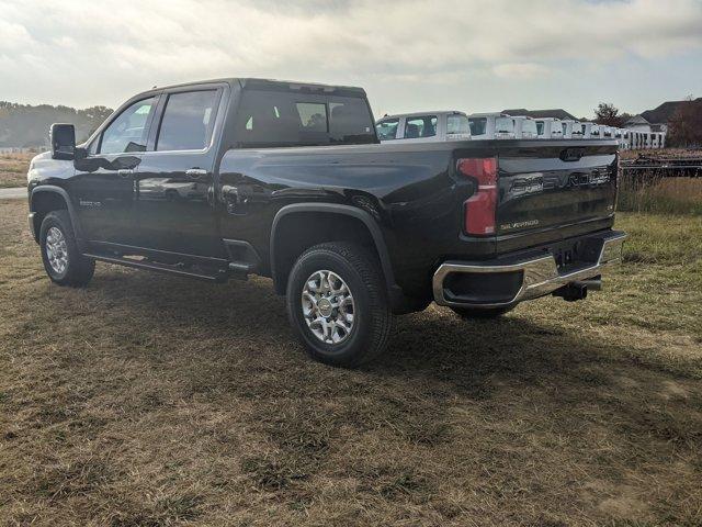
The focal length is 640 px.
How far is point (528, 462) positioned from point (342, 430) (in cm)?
97

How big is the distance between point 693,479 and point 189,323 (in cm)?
400

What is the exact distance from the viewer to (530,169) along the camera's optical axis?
385cm

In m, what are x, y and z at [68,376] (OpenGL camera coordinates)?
(-1.90, -0.76, -4.31)

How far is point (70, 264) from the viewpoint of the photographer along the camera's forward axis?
269 inches

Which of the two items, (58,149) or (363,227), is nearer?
(363,227)

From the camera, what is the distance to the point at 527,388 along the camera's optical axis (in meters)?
4.04

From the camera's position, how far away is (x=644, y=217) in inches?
455

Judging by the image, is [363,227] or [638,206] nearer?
[363,227]

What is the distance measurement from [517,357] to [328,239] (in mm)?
1598

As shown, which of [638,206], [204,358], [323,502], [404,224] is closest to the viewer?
[323,502]

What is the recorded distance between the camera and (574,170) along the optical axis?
428 centimetres

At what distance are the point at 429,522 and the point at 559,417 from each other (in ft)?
4.29

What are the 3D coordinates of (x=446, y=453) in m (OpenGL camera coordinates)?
(0.48, -0.94, -3.19)

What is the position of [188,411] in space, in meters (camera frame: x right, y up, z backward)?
(-0.95, -0.86, -3.73)

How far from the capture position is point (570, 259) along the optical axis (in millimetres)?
4406

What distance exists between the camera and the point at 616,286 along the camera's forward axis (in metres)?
6.64

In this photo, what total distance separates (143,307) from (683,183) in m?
11.7

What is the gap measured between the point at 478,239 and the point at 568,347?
63.7 inches

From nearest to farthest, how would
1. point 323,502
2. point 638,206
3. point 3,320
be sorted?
point 323,502, point 3,320, point 638,206

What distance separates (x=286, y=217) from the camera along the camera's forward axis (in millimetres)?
4609

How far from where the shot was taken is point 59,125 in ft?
20.4

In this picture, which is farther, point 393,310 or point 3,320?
point 3,320
